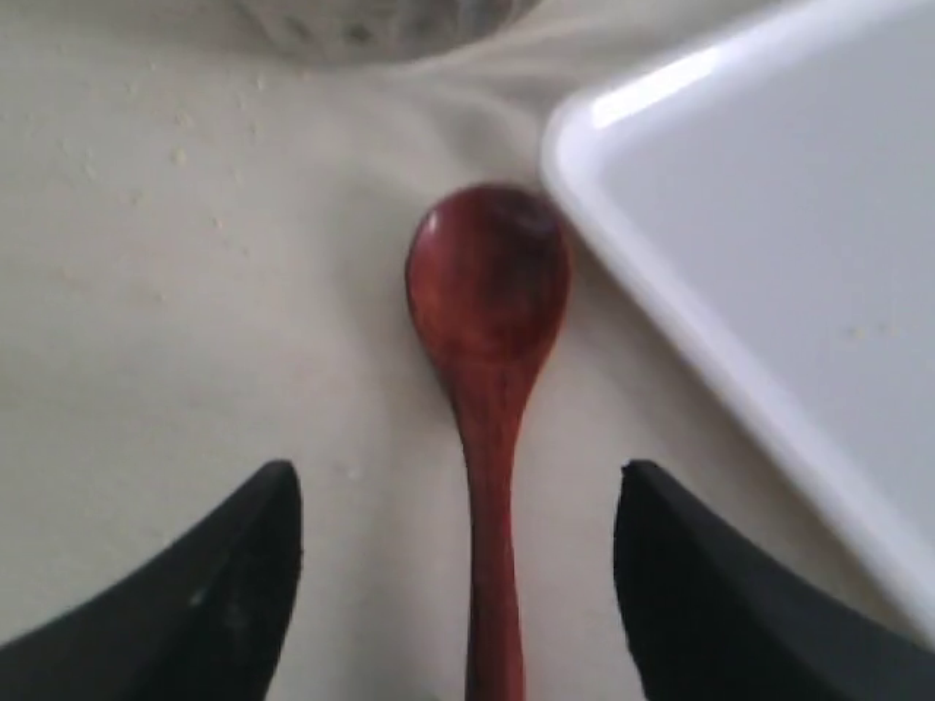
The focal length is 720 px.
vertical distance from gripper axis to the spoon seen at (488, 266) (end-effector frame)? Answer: 2.3 cm up
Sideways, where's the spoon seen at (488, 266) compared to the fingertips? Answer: 0.7 cm right
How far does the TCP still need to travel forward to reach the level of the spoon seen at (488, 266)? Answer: 6.9 cm
